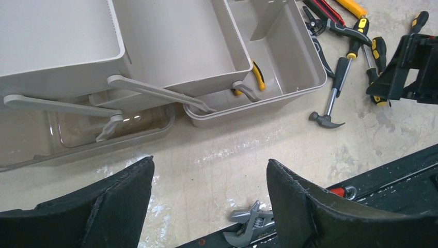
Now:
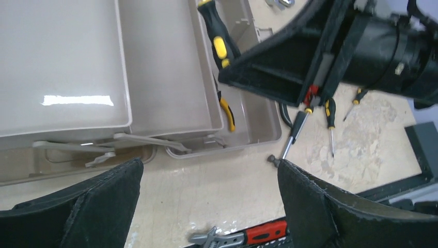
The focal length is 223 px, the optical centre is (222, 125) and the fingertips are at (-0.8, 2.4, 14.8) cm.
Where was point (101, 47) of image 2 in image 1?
out of view
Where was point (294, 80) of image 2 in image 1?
out of view
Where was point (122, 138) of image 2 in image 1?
[119, 83]
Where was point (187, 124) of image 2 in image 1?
[204, 66]
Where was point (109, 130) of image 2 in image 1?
[100, 72]
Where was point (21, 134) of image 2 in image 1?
out of view
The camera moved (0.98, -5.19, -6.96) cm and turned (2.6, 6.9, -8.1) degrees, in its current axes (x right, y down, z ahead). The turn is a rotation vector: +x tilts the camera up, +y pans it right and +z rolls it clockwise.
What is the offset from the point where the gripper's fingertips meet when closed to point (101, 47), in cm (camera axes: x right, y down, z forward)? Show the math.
Same point in image 1: out of view, so can't triangulate
Estimated depth ≈ 25.7 cm
Right of the camera ≈ -14.1 cm
Down from the camera ≈ -9.1 cm
Offset = (right, down, depth) - fingertips = (-14.1, -9.1, 25.7) - (-0.8, 2.4, 14.8) = (-13.3, -11.5, 10.9) cm
Would the fingertips close on that exact spot? no
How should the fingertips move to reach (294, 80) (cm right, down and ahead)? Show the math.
Same point in image 1: out of view, so can't triangulate
Estimated depth ≈ 19.2 cm
Right of the camera = (x - centre x) × depth / focal length = (294 - 222) × 19.2 / 223 = 6.2 cm
Down from the camera = (y - centre y) × depth / focal length = (80 - 125) × 19.2 / 223 = -3.9 cm
Offset = (right, down, depth) - fingertips = (6.2, -3.9, 19.2) - (-0.8, 2.4, 14.8) = (7.0, -6.3, 4.4) cm
Would the fingertips close on that exact spot? no
